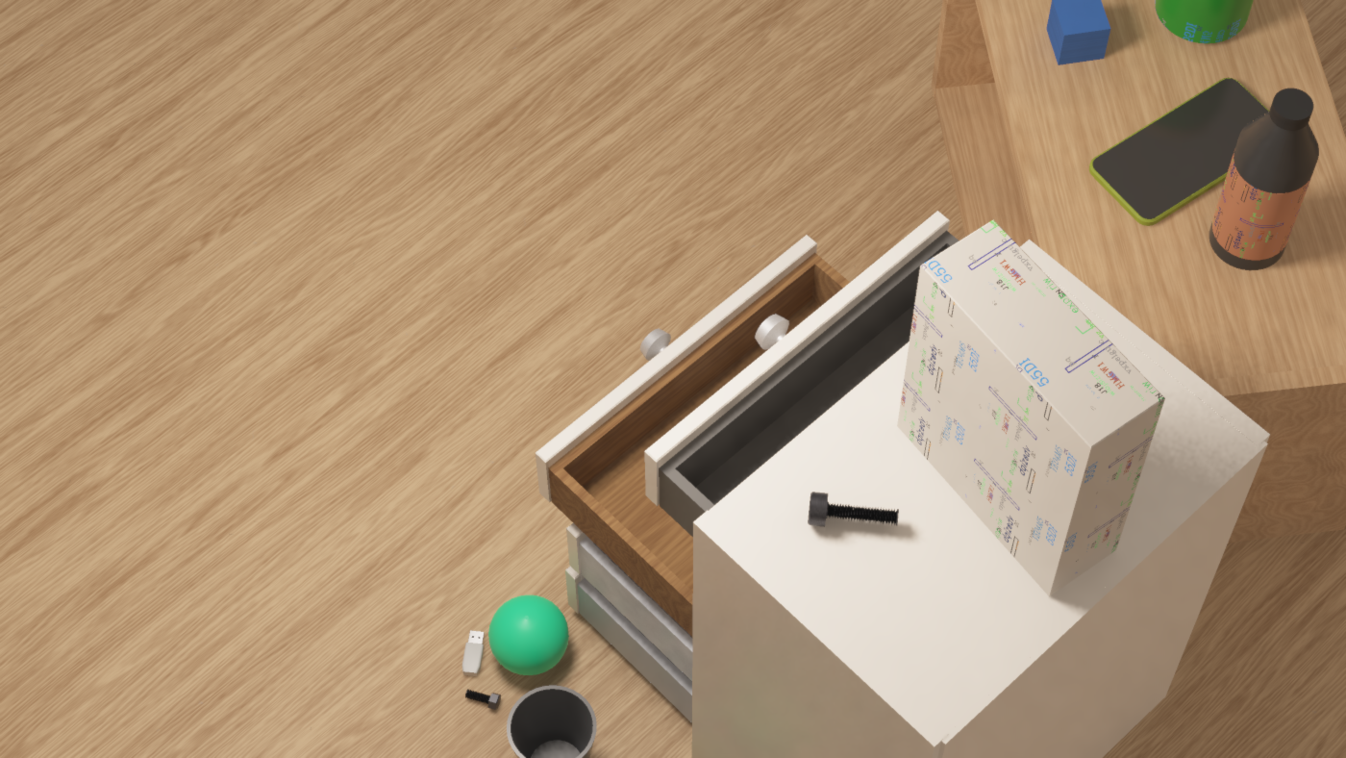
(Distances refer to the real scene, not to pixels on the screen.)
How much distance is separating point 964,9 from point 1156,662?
0.666 m

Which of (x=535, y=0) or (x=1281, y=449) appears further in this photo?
(x=535, y=0)

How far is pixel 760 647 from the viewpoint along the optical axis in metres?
1.734

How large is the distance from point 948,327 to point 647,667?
58.9 centimetres

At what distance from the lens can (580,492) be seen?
75.23 inches

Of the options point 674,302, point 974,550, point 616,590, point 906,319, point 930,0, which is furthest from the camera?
point 930,0

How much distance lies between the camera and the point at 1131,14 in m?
2.120

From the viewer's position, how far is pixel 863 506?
166.8 cm

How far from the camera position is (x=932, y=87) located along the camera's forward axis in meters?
2.401

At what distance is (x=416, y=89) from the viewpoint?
2.406 metres

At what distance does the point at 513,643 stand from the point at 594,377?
0.301 meters

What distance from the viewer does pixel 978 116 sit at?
236.6cm

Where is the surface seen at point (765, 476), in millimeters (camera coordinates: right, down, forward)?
(63, 67, 1699)

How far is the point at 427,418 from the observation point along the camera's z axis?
2216 mm

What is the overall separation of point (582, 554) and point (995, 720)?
44.9 cm

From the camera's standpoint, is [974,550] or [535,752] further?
[535,752]

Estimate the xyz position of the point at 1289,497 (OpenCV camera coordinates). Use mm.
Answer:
(517, 100, 2089)

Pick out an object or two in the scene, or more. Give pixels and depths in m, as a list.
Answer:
- ball [528,635]: 2.036 m
